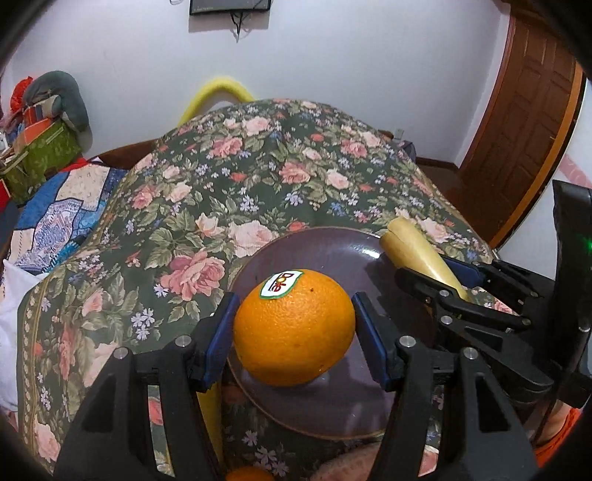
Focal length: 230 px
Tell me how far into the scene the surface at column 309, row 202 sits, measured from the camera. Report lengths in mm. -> 297
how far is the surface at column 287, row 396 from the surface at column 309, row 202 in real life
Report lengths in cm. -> 23.0
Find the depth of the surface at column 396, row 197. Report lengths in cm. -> 32.6
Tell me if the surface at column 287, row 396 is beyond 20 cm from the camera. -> nope
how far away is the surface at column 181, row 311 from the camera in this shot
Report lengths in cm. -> 16.4
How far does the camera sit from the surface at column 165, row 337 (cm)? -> 14.4
